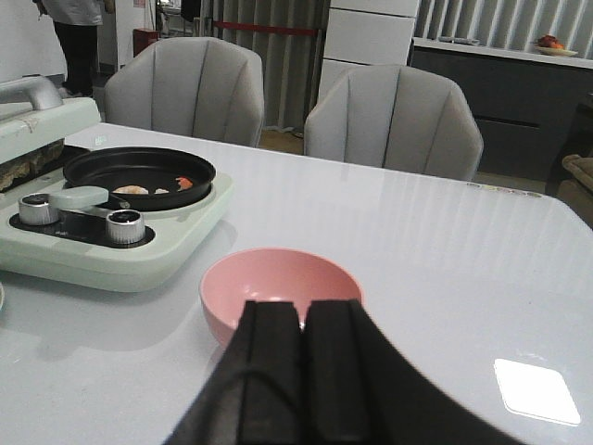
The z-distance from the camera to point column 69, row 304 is 412 mm.
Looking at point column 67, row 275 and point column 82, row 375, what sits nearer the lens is point column 82, row 375.
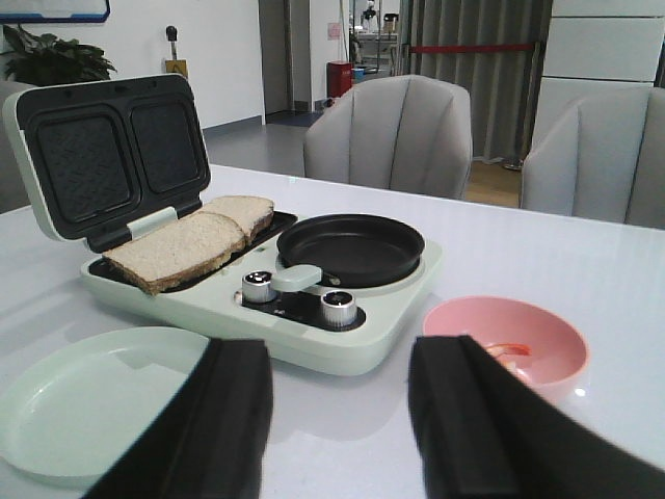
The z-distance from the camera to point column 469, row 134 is 1269 mm.
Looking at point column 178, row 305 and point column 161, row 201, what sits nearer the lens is point column 178, row 305.
